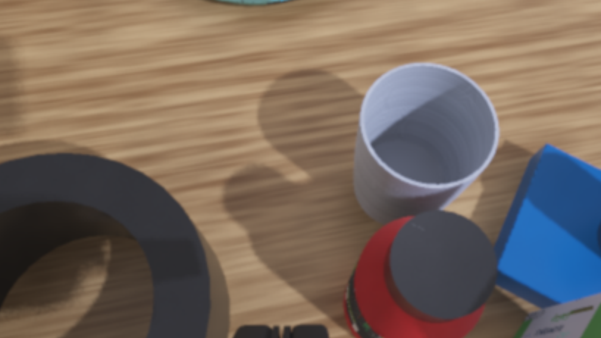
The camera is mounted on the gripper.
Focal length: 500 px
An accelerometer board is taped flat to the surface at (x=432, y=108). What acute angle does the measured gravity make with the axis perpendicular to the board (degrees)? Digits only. 88
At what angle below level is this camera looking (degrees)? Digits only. 68
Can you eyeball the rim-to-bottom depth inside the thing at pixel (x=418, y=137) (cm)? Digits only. 6.1
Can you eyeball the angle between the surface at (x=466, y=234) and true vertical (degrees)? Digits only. 90
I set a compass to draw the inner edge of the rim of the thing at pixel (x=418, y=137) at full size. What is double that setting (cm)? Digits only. 4.9
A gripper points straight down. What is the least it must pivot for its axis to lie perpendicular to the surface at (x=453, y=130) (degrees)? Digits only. 87
